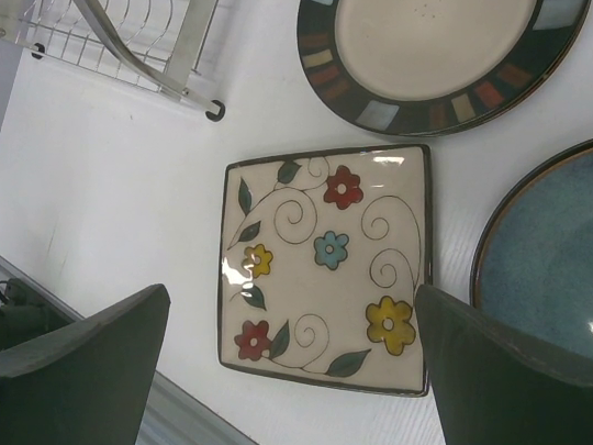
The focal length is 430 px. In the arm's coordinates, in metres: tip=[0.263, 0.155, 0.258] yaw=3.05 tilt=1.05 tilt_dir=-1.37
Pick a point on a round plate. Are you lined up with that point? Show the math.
Round plate: pixel (424, 56)
Spot straight below the gripper: (421, 291)
Offset right in the picture ~ 0.014 m
Offset up in the picture ~ 0.192 m
Picture right, in the arm's axes = (cos(yaw), sin(yaw)) = (cos(3.05), sin(3.05)) = (-0.996, 0.091)
Picture up, in the arm's axes = (-sin(yaw), cos(yaw)) = (-0.091, -0.996)
Move = offset right * picture right + offset up * picture up = 0.014 * (-0.996, 0.091) + 0.192 * (-0.091, -0.996) = (-0.031, -0.190) m
Target = tip + move = (0.263, 0.155) + (-0.031, -0.190) = (0.232, -0.035) m
Distance to move = sqrt((-0.031)**2 + (-0.190)**2) = 0.193 m
Lined up (within 0.02 m)? 0.193 >= 0.02, so no
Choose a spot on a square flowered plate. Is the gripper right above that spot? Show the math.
Square flowered plate: pixel (326, 237)
Spot straight below the gripper: (421, 291)
Offset right in the picture ~ -0.086 m
Offset up in the picture ~ 0.051 m
Picture right, in the arm's axes = (cos(yaw), sin(yaw)) = (cos(3.05), sin(3.05)) = (-0.996, 0.091)
Picture up, in the arm's axes = (-sin(yaw), cos(yaw)) = (-0.091, -0.996)
Move = offset right * picture right + offset up * picture up = -0.086 * (-0.996, 0.091) + 0.051 * (-0.091, -0.996) = (0.081, -0.059) m
Target = tip + move = (0.263, 0.155) + (0.081, -0.059) = (0.344, 0.096) m
Distance to move = sqrt(0.081**2 + (-0.059)**2) = 0.100 m
Lined up (within 0.02 m)? 0.100 >= 0.02, so no
